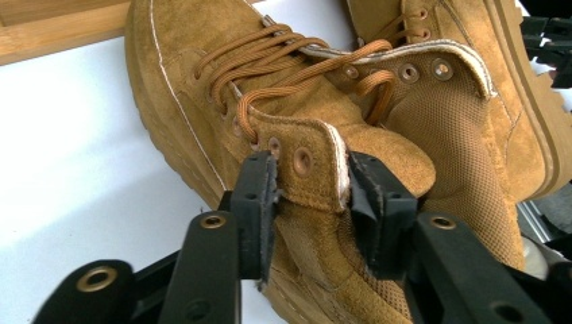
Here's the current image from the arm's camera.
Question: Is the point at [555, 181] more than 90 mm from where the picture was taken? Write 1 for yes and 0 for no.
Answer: 1

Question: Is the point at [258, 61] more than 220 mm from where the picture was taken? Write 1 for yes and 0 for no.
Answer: 0

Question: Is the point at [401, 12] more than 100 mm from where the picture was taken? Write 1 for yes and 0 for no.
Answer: 1

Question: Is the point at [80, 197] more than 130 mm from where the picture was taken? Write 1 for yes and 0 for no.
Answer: 1

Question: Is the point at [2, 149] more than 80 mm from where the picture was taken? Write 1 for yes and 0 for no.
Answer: 1

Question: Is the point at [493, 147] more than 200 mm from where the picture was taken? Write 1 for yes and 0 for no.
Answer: 0

